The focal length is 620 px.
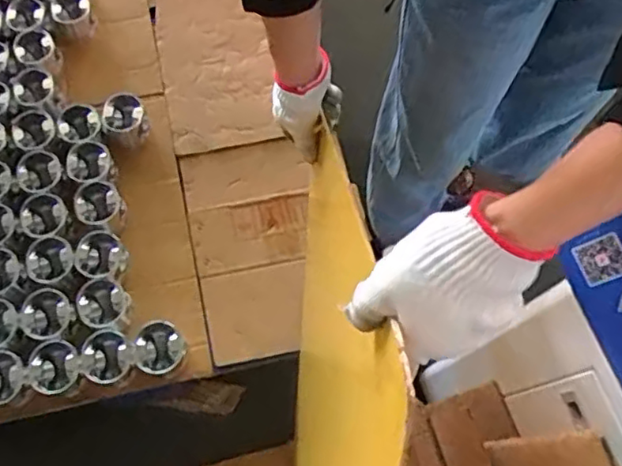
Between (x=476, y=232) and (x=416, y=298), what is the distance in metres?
0.051

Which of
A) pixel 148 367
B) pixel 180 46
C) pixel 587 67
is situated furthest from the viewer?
pixel 180 46

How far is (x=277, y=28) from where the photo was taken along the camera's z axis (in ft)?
1.909

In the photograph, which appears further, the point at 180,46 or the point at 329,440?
the point at 180,46

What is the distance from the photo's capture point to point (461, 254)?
35.4cm

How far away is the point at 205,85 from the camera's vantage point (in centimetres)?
115.4

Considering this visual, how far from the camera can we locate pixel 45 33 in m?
1.106

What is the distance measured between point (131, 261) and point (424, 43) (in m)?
0.601

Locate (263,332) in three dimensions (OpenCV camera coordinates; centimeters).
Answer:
(-7.8, 16.0, 100.0)

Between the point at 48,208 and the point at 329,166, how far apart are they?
1.792ft

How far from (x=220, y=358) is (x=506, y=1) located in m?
0.653

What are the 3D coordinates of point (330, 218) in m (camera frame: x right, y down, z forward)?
(0.021, -0.017, 0.710)

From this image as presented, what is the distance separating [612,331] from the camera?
45.8 cm

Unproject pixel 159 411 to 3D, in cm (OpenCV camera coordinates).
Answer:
(-26.6, 31.3, 106.6)

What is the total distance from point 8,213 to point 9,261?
3.28 inches

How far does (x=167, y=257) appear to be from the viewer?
1033mm

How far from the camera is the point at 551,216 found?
34.2cm

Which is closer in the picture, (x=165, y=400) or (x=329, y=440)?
(x=329, y=440)

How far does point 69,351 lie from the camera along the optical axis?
3.070 feet

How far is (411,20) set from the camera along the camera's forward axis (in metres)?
0.630

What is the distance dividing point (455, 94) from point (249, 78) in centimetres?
59.3

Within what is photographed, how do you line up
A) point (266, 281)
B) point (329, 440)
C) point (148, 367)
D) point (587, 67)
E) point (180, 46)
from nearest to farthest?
point (587, 67), point (329, 440), point (148, 367), point (266, 281), point (180, 46)

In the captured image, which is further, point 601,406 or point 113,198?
point 113,198
